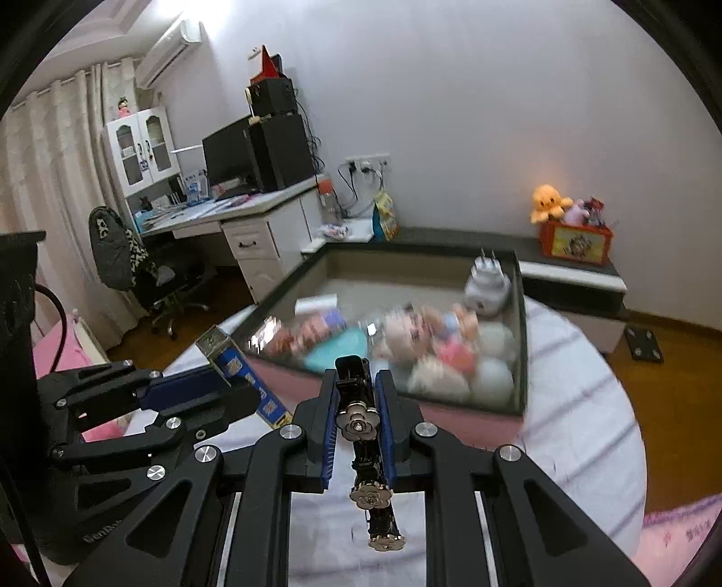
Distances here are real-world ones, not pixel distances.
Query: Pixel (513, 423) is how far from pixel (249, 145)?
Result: 1348 mm.
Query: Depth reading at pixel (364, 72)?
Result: 931 mm.
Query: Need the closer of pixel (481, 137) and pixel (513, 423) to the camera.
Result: Pixel (513, 423).
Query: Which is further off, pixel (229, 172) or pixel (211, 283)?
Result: Pixel (211, 283).
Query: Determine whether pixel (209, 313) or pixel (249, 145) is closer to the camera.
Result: Pixel (249, 145).
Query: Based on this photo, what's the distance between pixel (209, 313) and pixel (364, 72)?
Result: 1762 mm.
